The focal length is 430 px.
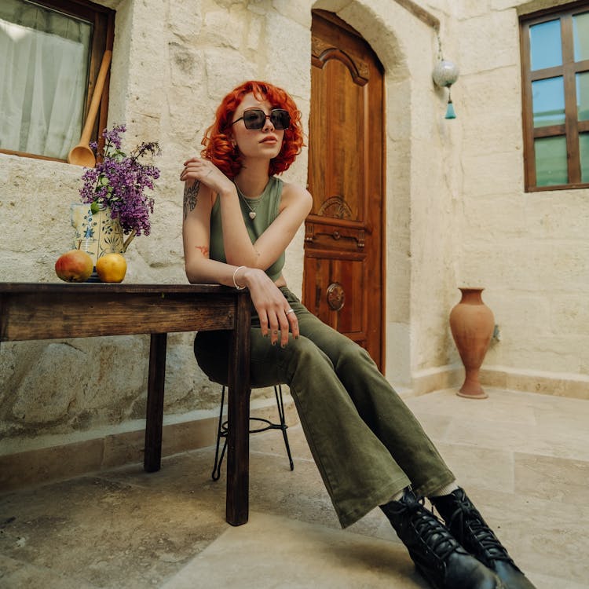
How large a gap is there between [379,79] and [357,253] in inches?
56.5

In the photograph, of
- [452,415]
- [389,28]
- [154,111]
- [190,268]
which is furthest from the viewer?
[389,28]

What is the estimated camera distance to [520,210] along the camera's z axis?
143 inches

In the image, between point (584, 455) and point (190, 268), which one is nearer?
point (190, 268)

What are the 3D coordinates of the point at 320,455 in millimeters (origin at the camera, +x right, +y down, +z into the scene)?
(68, 430, 1157)

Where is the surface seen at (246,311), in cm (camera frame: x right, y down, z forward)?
(-15, 5, 133)

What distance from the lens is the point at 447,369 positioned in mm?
3580

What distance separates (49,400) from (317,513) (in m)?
1.11

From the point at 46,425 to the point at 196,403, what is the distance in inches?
25.1

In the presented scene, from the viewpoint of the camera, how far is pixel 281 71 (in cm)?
251

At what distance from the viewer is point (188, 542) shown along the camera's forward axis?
122 centimetres

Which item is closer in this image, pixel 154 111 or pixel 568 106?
pixel 154 111

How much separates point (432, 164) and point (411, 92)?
0.58m

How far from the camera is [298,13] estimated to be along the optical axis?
2611 millimetres

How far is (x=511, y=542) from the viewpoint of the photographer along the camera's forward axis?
4.14 ft

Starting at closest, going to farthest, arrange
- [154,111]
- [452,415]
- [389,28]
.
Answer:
1. [154,111]
2. [452,415]
3. [389,28]

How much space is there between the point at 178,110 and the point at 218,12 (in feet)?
2.06

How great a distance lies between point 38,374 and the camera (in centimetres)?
168

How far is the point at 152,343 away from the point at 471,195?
10.4 ft

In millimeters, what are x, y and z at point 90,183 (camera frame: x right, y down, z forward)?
(-687, -375, 1466)

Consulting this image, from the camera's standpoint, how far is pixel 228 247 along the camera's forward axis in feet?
4.68

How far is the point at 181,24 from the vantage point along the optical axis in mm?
2102

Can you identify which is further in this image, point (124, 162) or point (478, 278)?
point (478, 278)
